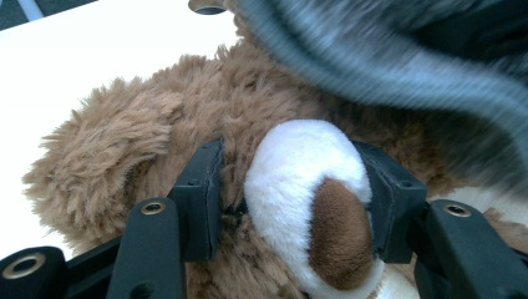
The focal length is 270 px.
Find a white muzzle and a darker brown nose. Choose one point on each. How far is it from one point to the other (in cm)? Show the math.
White muzzle: at (305, 181), depth ≈ 7.4 cm
Darker brown nose: at (339, 232), depth ≈ 6.9 cm
Difference in the image plane ≈ 1.5 cm
Depth difference = 7.4 − 6.9 = 0.5 cm
Total distance = √(difference in the image plane² + depth difference²) = √(1.5² + 0.5²) = 1.6 cm
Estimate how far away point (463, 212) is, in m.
0.063
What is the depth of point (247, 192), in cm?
8.1
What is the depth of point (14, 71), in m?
0.240
